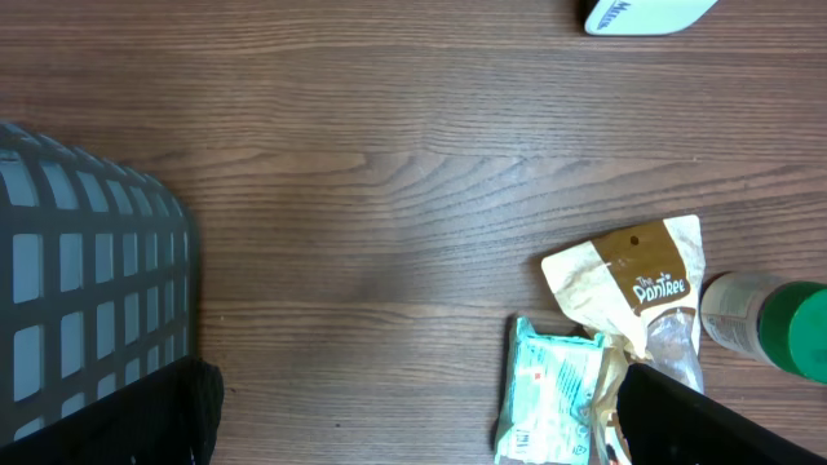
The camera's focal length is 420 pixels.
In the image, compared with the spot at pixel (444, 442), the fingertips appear higher.
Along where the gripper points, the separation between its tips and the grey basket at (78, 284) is 8.3 centimeters.
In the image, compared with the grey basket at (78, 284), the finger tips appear lower.
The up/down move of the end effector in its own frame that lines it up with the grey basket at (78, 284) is 2.8 centimeters down.
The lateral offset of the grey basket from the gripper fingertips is 14.8 centimeters to the left.
